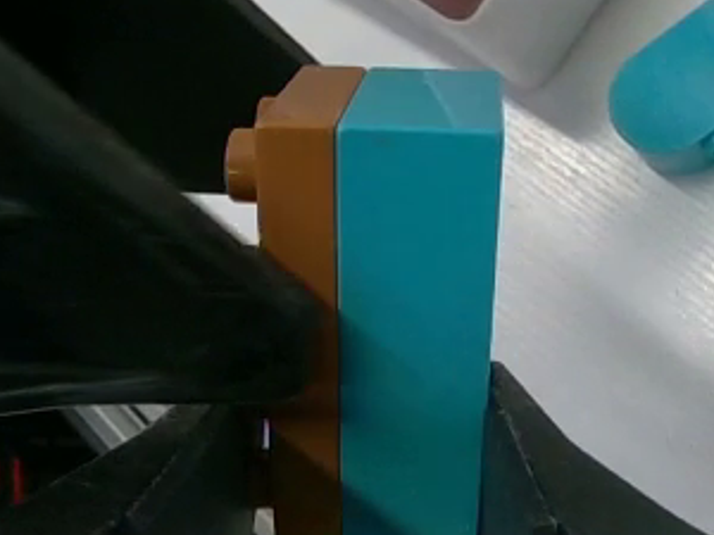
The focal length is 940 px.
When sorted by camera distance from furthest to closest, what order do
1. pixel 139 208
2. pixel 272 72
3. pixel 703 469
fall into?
pixel 703 469 → pixel 272 72 → pixel 139 208

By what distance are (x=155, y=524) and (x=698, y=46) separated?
0.862ft

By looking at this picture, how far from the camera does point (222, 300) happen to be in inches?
4.24

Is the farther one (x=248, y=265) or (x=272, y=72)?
(x=272, y=72)

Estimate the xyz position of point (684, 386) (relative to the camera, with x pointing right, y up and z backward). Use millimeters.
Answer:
(111, -40, -311)

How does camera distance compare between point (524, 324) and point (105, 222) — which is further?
point (524, 324)

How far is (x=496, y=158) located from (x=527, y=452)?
33 mm

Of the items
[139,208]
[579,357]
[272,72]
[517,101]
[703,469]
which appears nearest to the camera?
[139,208]

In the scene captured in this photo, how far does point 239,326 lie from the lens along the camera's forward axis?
109 millimetres

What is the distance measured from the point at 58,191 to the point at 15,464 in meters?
0.382

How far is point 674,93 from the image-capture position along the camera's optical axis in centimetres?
29.6

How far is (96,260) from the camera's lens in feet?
0.349

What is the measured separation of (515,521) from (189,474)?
1.38 inches

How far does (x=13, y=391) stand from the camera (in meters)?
0.111

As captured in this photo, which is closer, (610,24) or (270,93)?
(270,93)

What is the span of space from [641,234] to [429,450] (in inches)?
8.96

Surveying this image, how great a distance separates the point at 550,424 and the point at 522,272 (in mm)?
238

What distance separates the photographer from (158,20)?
0.165 meters

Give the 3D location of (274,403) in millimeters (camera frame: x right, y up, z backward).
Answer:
(-10, -17, -116)

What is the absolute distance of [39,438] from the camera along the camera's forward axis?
448 millimetres

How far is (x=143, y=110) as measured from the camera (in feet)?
0.567

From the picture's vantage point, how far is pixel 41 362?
11.2cm

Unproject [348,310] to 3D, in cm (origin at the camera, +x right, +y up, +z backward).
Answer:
(-0.1, -0.5, -11.4)
